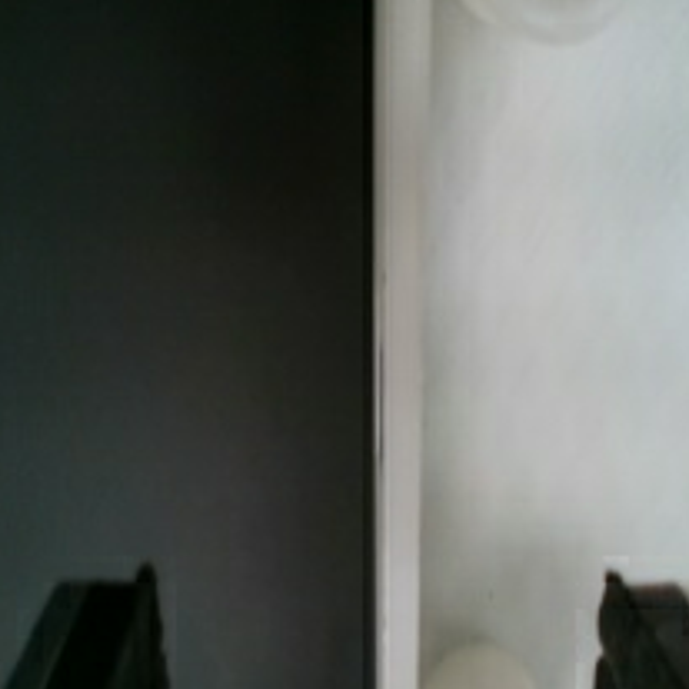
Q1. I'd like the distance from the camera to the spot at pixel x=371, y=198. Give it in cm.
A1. Close to 11.3 centimetres.

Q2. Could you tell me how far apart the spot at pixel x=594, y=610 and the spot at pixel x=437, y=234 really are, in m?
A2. Roughly 0.067 metres.

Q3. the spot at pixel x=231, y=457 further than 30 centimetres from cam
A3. No.

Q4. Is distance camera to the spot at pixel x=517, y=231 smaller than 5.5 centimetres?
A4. No.

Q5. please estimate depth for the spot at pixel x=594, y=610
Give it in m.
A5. 0.129 metres, roughly.

